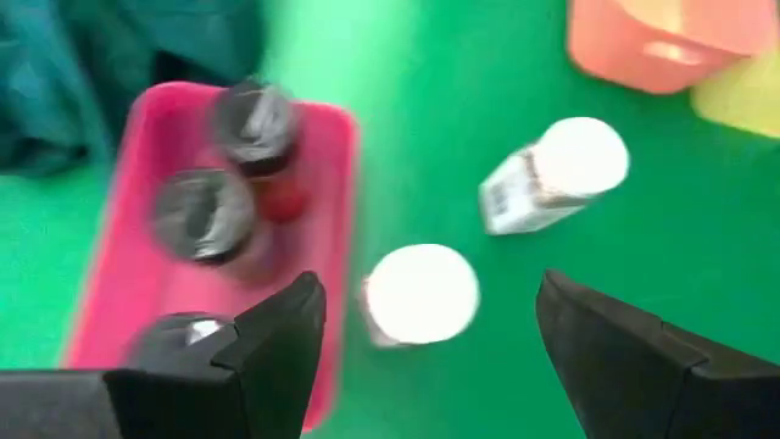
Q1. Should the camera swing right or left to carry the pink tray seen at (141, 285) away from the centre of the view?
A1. Right.

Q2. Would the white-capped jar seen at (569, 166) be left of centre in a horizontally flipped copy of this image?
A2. Yes.

